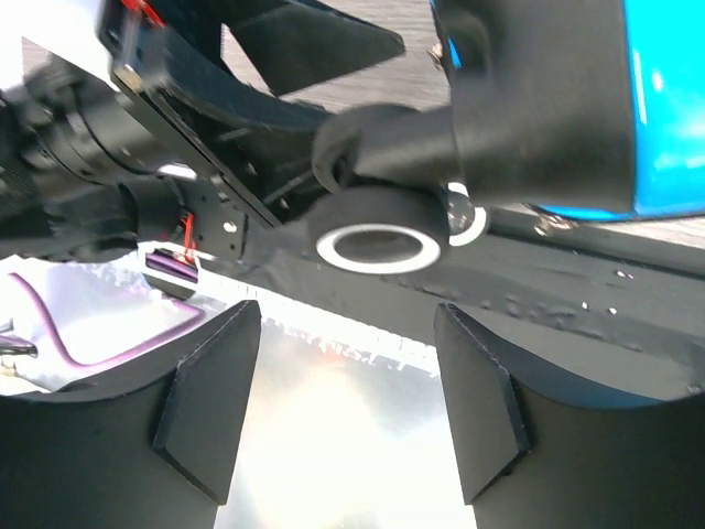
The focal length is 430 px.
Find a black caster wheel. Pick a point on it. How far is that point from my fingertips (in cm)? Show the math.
Where the fingertips would meet: at (346, 316), depth ≈ 14.9 cm
Black caster wheel: at (376, 230), depth ≈ 13.4 cm
Forward = object depth - fingertip depth = 13.4 - 14.9 = -1.5 cm
Right of the fingertips ≈ 1.0 cm
Down from the fingertips ≈ -2.8 cm
Total distance = √(forward² + right² + down²) = √((-1.5)² + 1.0² + (-2.8)²) = 3.3 cm
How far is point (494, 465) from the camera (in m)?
0.09
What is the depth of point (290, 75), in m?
0.23
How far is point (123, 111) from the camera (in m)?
0.17
